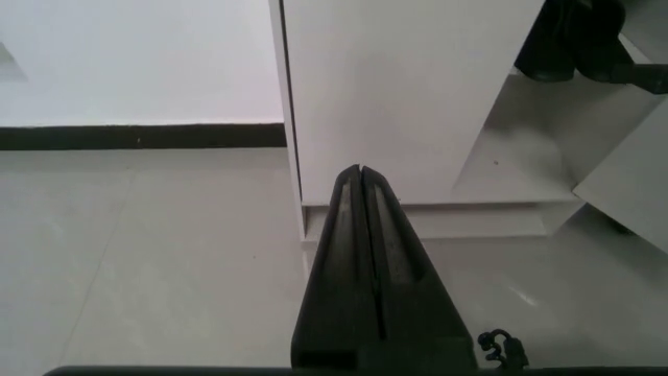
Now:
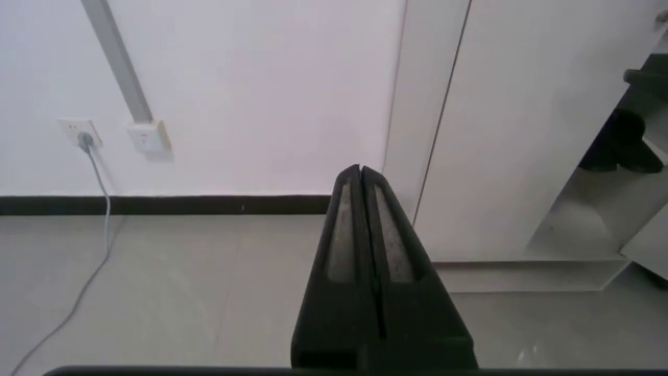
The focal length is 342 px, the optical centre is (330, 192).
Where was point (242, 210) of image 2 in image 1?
[136, 143]
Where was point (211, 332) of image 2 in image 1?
[76, 287]
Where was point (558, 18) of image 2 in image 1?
out of view
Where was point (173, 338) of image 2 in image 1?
[30, 295]
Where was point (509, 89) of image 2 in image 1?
out of view
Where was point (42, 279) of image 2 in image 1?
out of view
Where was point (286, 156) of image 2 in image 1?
[169, 70]
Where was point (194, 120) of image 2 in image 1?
[27, 18]
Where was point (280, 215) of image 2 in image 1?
[184, 149]
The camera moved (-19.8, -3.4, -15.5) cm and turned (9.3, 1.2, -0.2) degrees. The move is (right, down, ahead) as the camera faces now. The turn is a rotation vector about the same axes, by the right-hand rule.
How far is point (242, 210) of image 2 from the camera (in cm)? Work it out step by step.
Match in image 1: (136, 143)
Lens distortion: small
Corrected for the turn = (136, 143) rotated by (-9.3, -1.2, 0.2) degrees = (129, 198)
Parallax in x = 129 - 242 = -113 px
Pixels from centre = 129 - 330 = -201 px
Depth = (focal length × move right - pixels from centre × move ahead) / parallax = (342 × (-19.8) - (-201) × (-15.5)) / (-113) = (-6771.6 - 3115.5) / (-113) = -9887.1 / (-113) = 87.5 cm
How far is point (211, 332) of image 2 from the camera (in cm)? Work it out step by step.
Match in image 1: (76, 287)
Lens distortion: small
Corrected for the turn = (76, 287) rotated by (-9.3, -1.2, 0.2) degrees = (48, 351)
Parallax in x = 48 - 211 = -163 px
Pixels from centre = 48 - 330 = -282 px
Depth = (focal length × move right - pixels from centre × move ahead) / parallax = (342 × (-19.8) - (-282) × (-15.5)) / (-163) = (-6771.6 - 4371) / (-163) = -11142.6 / (-163) = 68.4 cm
